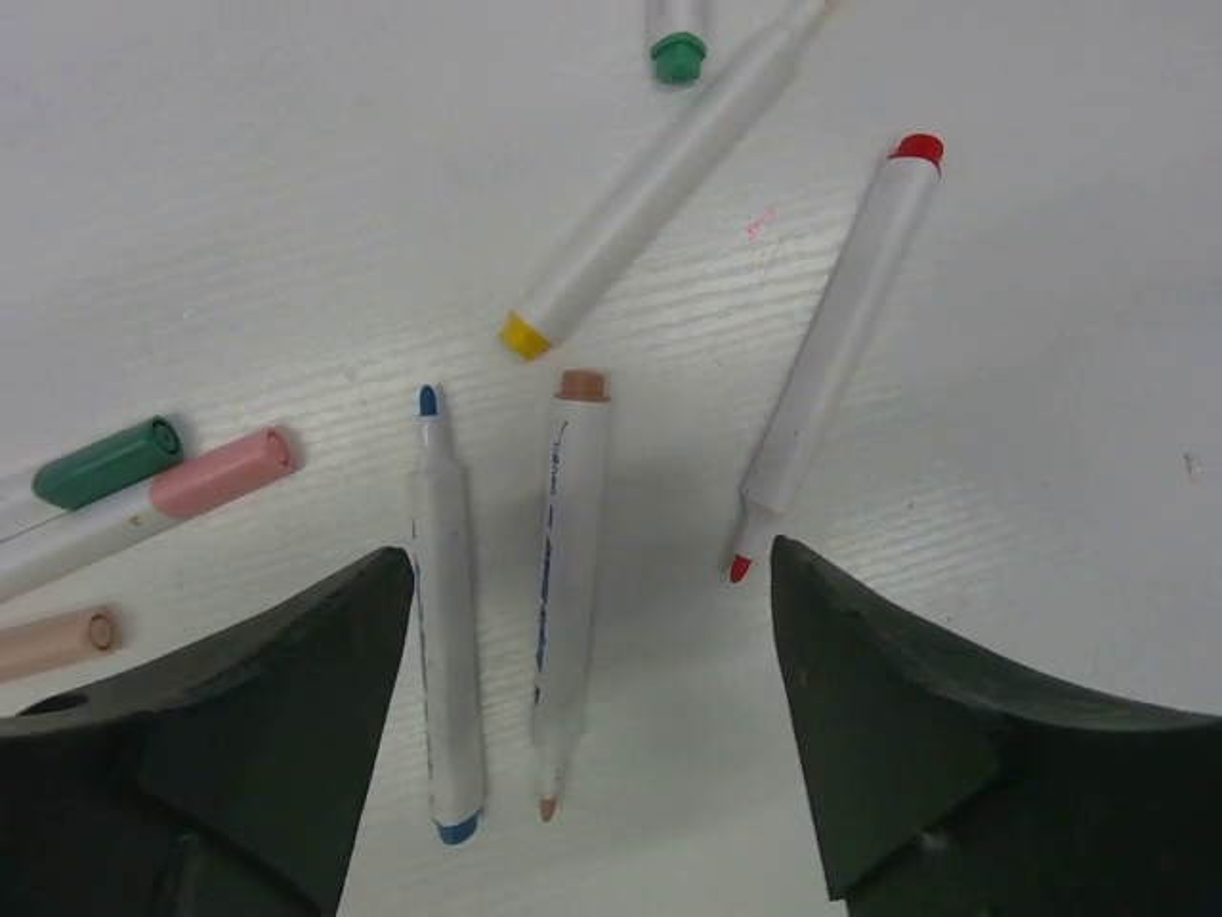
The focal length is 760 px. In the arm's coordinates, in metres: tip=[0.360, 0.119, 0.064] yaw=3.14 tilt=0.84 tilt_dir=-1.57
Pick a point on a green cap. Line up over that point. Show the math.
Green cap: pixel (142, 449)
Where the gripper would land: (594, 537)
Error right in the image ≈ -0.105 m
Error up in the image ≈ 0.023 m
Image right, in the arm's axes = (cos(yaw), sin(yaw)) = (cos(3.14), sin(3.14)) = (-1.000, 0.002)
Image up, in the arm's axes = (-sin(yaw), cos(yaw)) = (-0.002, -1.000)
Move = error right × image right + error up × image up = -0.105 × (-1.000, 0.002) + 0.023 × (-0.002, -1.000) = (0.105, -0.023) m
New position = tip + move = (0.360, 0.119) + (0.105, -0.023) = (0.465, 0.096) m
Length of the move = √(0.105² + (-0.023)²) = 0.107 m
Already lined up (within 0.02 m)? 0.107 ≥ 0.02, so no
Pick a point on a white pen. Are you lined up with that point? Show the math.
White pen: pixel (440, 491)
Where the gripper would land: (594, 537)
Error right in the image ≈ -0.037 m
Error up in the image ≈ 0.012 m
Image right, in the arm's axes = (cos(yaw), sin(yaw)) = (cos(3.14), sin(3.14)) = (-1.000, 0.002)
Image up, in the arm's axes = (-sin(yaw), cos(yaw)) = (-0.002, -1.000)
Move = error right × image right + error up × image up = -0.037 × (-1.000, 0.002) + 0.012 × (-0.002, -1.000) = (0.037, -0.012) m
New position = tip + move = (0.360, 0.119) + (0.037, -0.012) = (0.397, 0.107) m
Length of the move = √(0.037² + (-0.012)²) = 0.039 m
Lined up (within 0.02 m)? 0.039 ≥ 0.02, so no
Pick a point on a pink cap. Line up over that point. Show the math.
Pink cap: pixel (256, 459)
Where the gripper would land: (594, 537)
Error right in the image ≈ -0.078 m
Error up in the image ≈ 0.020 m
Image right, in the arm's axes = (cos(yaw), sin(yaw)) = (cos(3.14), sin(3.14)) = (-1.000, 0.002)
Image up, in the arm's axes = (-sin(yaw), cos(yaw)) = (-0.002, -1.000)
Move = error right × image right + error up × image up = -0.078 × (-1.000, 0.002) + 0.020 × (-0.002, -1.000) = (0.078, -0.020) m
New position = tip + move = (0.360, 0.119) + (0.078, -0.020) = (0.438, 0.099) m
Length of the move = √(0.078² + (-0.020)²) = 0.081 m
Already lined up (within 0.02 m)? 0.081 ≥ 0.02, so no
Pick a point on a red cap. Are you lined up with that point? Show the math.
Red cap: pixel (919, 144)
Where the gripper would land: (594, 537)
Error right in the image ≈ 0.077 m
Error up in the image ≈ 0.091 m
Image right, in the arm's axes = (cos(yaw), sin(yaw)) = (cos(3.14), sin(3.14)) = (-1.000, 0.002)
Image up, in the arm's axes = (-sin(yaw), cos(yaw)) = (-0.002, -1.000)
Move = error right × image right + error up × image up = 0.077 × (-1.000, 0.002) + 0.091 × (-0.002, -1.000) = (-0.077, -0.091) m
New position = tip + move = (0.360, 0.119) + (-0.077, -0.091) = (0.283, 0.028) m
Length of the move = √((-0.077)² + (-0.091)²) = 0.119 m
Lined up (within 0.02 m)? 0.119 ≥ 0.02, so no
